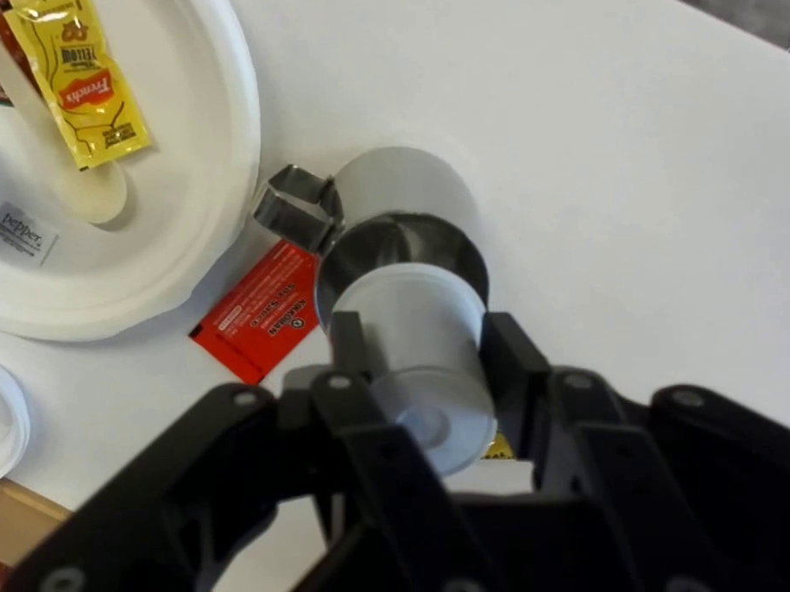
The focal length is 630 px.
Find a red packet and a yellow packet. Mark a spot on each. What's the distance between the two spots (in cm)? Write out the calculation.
Red packet: pixel (262, 318), depth ≈ 34.4 cm
Yellow packet: pixel (52, 19), depth ≈ 28.2 cm
Offset across the image ≈ 16.4 cm
Depth offset = 34.4 - 28.2 = 6.2 cm
Total distance = √(offset across the image² + depth offset²) = √(16.4² + 6.2²) = 17.5 cm
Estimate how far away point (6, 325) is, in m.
0.345
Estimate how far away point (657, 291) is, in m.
0.319
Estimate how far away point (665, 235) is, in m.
0.307
